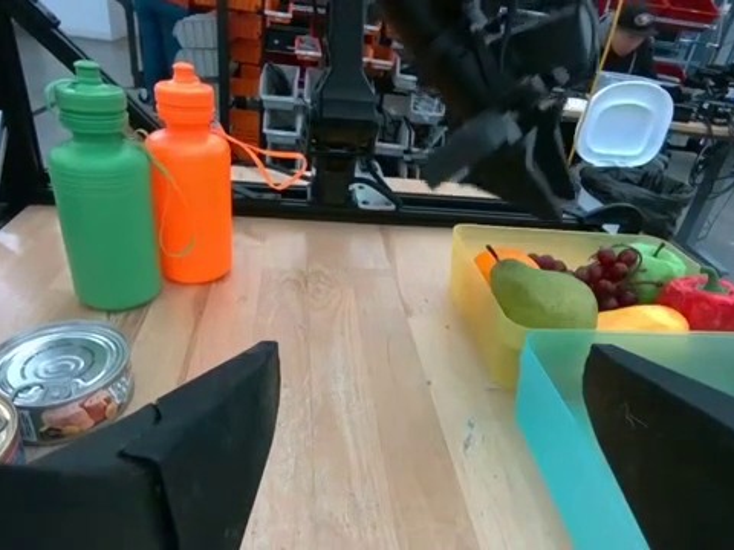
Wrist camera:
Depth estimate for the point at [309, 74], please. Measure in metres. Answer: about 2.017 metres
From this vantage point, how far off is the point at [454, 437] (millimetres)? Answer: about 353 millimetres
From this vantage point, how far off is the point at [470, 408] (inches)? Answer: about 14.9 inches
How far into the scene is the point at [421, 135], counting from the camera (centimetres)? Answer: about 220.4 centimetres
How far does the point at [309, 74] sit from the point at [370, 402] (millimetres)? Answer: about 1894 millimetres
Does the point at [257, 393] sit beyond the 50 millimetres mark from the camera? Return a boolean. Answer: true
